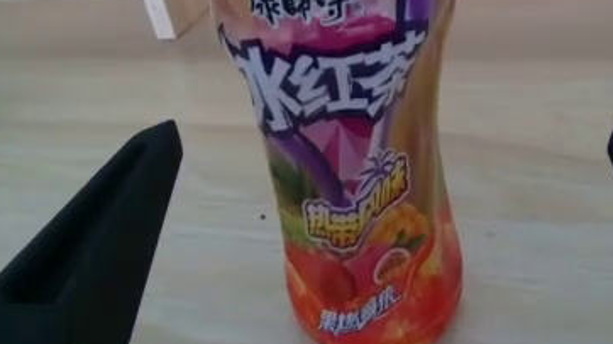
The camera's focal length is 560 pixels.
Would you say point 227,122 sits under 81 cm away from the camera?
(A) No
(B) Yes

(B)

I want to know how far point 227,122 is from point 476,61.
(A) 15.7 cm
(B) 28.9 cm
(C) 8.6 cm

(A)

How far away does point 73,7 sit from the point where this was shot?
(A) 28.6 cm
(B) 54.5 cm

(B)

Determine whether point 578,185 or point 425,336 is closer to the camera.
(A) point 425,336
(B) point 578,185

(A)

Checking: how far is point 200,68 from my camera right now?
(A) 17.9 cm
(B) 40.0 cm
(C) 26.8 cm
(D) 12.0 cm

(B)

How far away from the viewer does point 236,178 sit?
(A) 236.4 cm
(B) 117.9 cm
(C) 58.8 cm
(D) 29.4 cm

(D)

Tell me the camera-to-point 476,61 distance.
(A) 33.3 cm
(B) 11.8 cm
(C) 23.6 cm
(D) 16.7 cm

(A)

